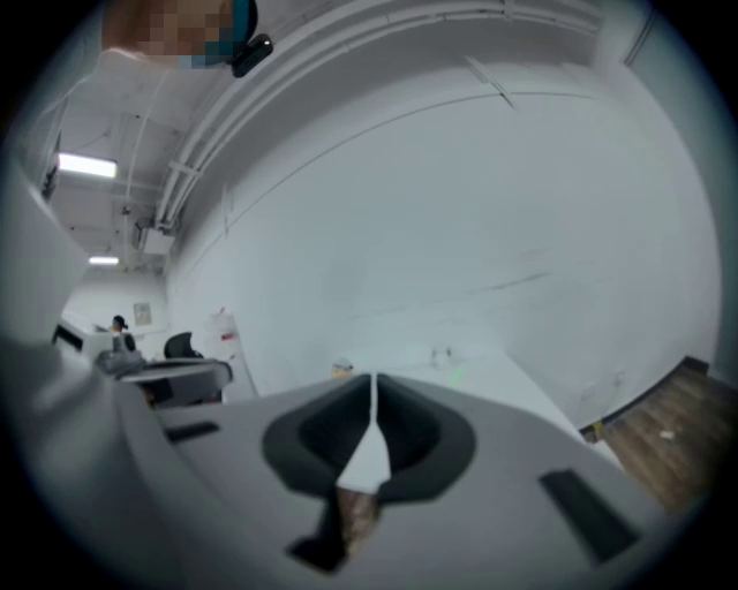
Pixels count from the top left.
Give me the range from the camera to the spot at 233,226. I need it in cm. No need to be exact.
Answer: approximately 132 centimeters
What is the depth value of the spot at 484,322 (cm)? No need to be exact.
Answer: approximately 69 centimeters
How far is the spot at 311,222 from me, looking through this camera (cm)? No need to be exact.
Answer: approximately 98 centimeters
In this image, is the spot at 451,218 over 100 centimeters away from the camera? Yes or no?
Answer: no
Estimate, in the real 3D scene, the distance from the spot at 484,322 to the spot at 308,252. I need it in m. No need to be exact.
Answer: approximately 1.00 meters
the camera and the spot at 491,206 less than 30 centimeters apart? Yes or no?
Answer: no
